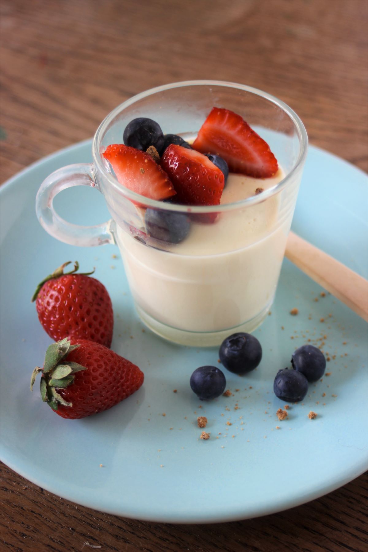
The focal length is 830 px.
Depth to the sliced strawberry at [235, 144], please. No need to be exact. 320 mm.
Depth to the creamy dessert, please. No need to be exact. 297 mm.
Depth to the glass mug handle at [62, 225], please. No need to be exact. 336 mm.
Depth to the glass cup, please. No need to be exact. 298 mm.
Depth to the red strawberry at [85, 377], please. No need to be exact. 291 mm.
Depth to the surface at [354, 246], please. No need to be exact. 361 mm.
Length of the straight line joining the creamy dessert at [209, 243] and the red strawberry at [85, 377]? No need to be exact. 65 mm.
the depth at the blueberry at [167, 225]? No need to be exact. 288 mm.
